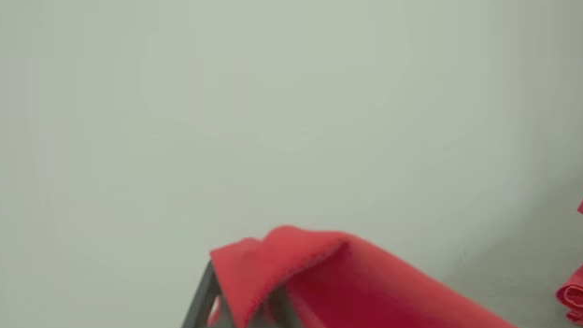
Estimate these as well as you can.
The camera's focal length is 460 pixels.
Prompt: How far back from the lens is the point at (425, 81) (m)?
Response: 0.971

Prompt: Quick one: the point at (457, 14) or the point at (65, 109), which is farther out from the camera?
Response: point at (457, 14)

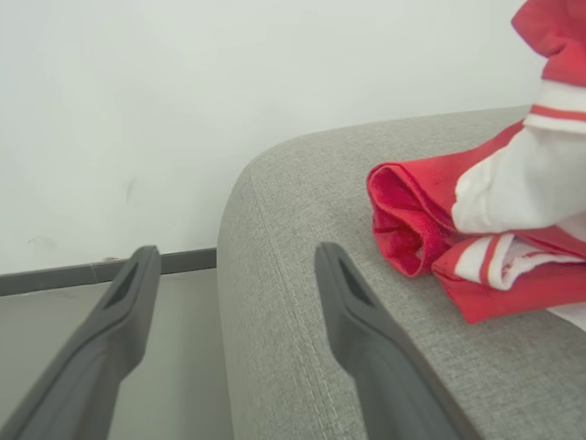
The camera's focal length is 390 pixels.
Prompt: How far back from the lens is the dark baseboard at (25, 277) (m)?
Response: 0.659

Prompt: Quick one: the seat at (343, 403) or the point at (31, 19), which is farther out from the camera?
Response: point at (31, 19)

